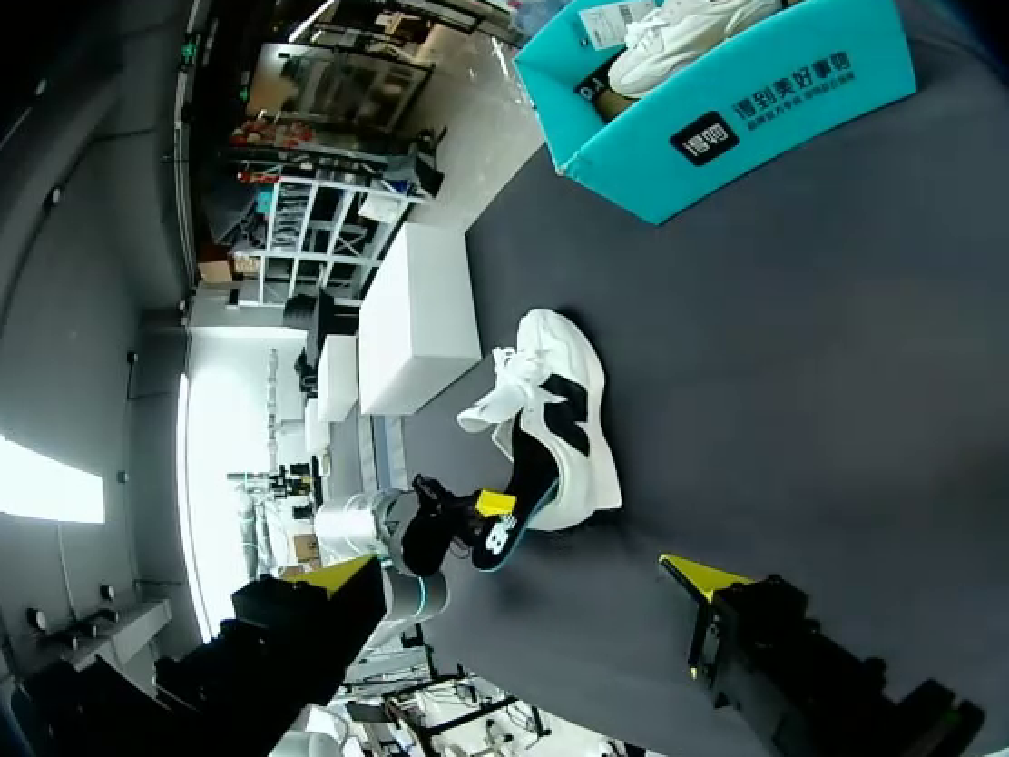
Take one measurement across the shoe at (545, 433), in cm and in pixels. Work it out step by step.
Physical size ≈ 22.6 cm
Edges: (511, 349), (582, 520)
Size in pixels = √((582 − 511)² + (520 − 349)²) = 185 px
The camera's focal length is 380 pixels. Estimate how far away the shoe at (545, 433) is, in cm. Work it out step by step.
Distance = focal length × physical size ÷ size in pixels = 380 × 22.6 ÷ 185 = 46.4 cm
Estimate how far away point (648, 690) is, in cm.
38.8
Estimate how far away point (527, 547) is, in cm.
59.5
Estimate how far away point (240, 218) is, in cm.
235.8
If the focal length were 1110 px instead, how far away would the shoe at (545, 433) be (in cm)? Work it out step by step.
Distance = focal length × physical size ÷ size in pixels = 1110 × 22.6 ÷ 185 = 135.6 cm
